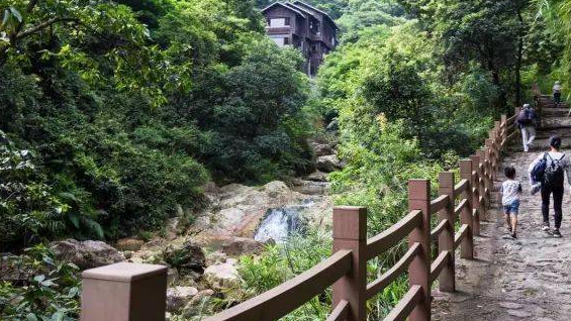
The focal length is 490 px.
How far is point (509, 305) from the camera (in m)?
5.102
